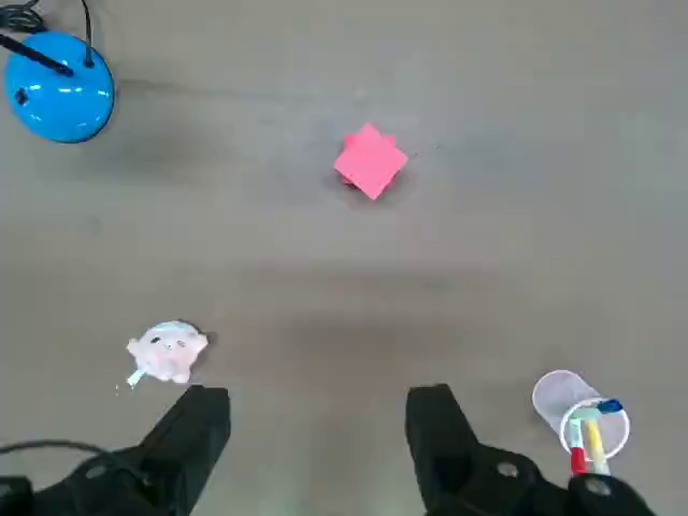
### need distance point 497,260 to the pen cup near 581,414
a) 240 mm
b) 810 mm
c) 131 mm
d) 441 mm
a

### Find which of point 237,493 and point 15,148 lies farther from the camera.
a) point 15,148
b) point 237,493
b

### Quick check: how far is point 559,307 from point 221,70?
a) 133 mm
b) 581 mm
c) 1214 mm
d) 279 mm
b

